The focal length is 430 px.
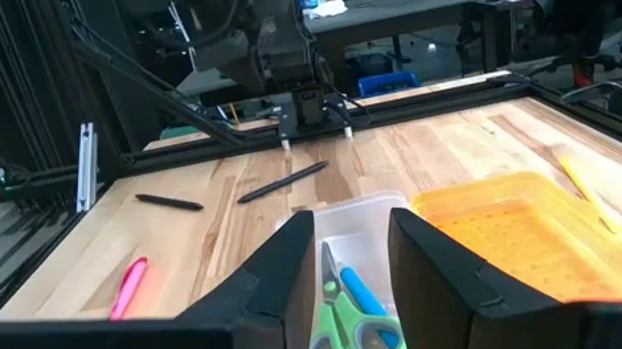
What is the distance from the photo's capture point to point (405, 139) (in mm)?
656

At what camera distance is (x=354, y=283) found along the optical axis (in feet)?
1.17

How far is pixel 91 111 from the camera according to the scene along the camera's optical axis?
69.7cm

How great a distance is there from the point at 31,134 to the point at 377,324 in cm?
303.6

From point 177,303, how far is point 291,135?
376 mm

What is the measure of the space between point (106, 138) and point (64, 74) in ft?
0.39

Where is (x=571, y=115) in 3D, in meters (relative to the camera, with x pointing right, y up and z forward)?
(0.376, 0.085, 0.611)

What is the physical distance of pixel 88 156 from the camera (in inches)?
27.47

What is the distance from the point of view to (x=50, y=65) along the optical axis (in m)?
0.68

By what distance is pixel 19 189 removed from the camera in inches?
30.23

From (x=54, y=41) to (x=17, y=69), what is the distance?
2.36 meters

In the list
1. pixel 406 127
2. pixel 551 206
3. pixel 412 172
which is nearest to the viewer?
pixel 551 206

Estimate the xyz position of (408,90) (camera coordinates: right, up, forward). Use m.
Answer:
(0.194, 0.168, 0.844)

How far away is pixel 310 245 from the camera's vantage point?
8.5 cm

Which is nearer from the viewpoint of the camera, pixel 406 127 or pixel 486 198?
pixel 486 198

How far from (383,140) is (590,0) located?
247.2 cm

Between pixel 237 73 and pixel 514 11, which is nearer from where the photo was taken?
pixel 237 73

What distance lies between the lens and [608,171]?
462mm

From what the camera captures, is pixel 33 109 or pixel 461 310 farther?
pixel 33 109

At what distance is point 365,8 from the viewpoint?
1169 millimetres

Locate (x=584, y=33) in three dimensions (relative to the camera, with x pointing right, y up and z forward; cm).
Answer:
(165.0, 85.1, 251.8)

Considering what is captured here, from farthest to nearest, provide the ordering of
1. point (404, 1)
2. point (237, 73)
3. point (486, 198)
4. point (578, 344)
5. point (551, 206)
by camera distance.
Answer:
1. point (404, 1)
2. point (237, 73)
3. point (486, 198)
4. point (551, 206)
5. point (578, 344)

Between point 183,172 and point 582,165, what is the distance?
578mm
